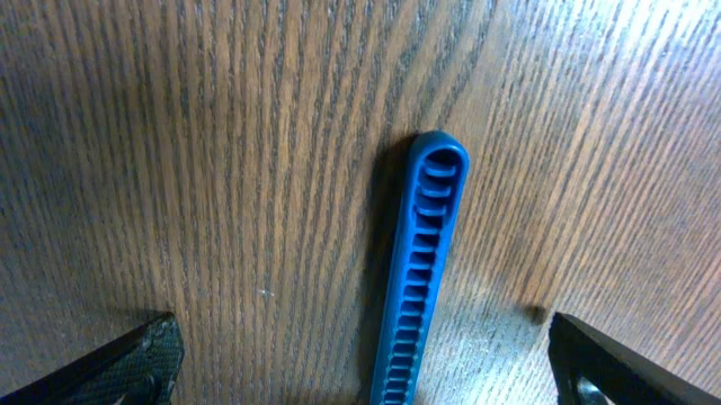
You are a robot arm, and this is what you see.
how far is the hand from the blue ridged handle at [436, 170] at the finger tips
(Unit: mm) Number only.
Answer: 50
